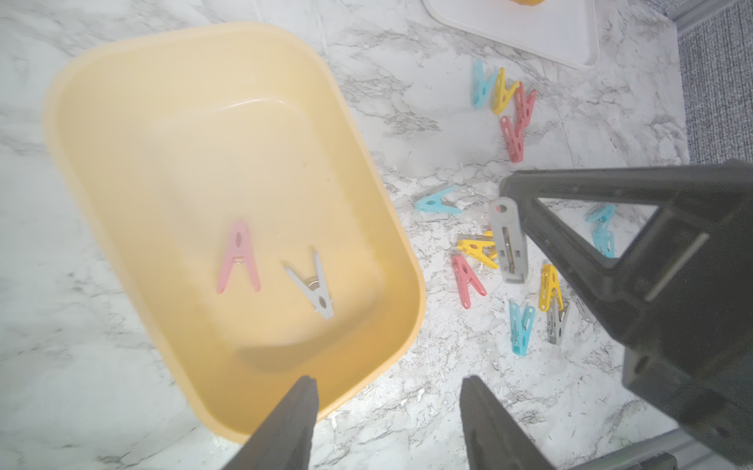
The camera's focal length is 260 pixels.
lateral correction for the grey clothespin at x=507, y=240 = right
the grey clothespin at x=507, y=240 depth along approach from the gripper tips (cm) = 6
